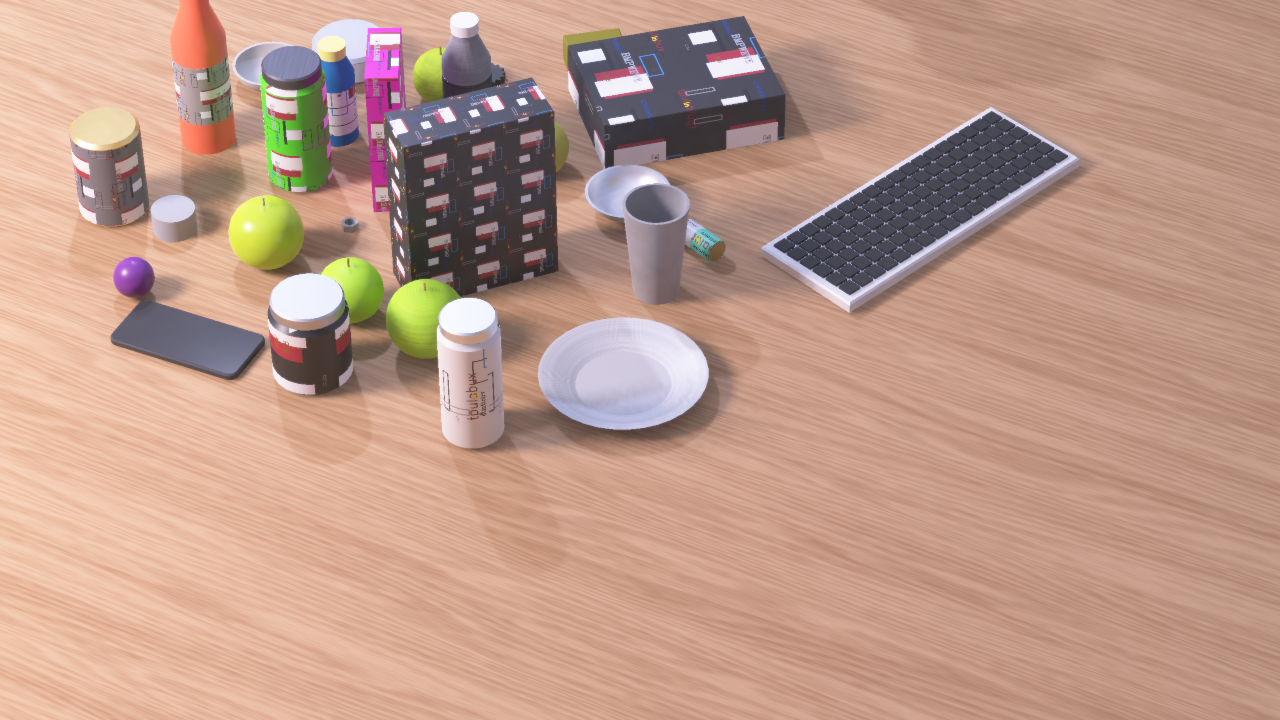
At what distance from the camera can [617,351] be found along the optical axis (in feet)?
11.59

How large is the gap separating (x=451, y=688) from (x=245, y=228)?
0.65 meters

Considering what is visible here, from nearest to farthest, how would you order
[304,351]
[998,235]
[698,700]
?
[698,700] < [304,351] < [998,235]

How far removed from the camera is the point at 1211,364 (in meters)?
3.52

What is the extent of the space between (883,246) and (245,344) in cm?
67.3

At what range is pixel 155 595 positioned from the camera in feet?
10.75

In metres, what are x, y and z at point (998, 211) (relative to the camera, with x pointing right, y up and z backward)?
(0.381, 0.158, -3.693)

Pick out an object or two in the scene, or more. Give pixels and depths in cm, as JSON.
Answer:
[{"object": "keyboard", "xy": [919, 209], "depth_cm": 368.7}, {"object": "ball", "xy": [133, 277], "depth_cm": 357.8}]

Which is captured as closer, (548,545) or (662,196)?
(548,545)

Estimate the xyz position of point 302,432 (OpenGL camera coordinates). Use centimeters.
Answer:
(-33.5, -7.2, -344.9)

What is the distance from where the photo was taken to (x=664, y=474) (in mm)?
3400

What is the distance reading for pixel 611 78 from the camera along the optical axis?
3.79 m

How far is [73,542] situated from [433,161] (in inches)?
20.66

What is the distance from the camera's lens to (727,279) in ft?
11.90

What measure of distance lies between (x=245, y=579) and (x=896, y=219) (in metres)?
0.83

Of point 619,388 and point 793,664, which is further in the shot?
point 619,388

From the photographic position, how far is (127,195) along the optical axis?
3.67m

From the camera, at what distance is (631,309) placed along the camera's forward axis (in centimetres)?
359.0
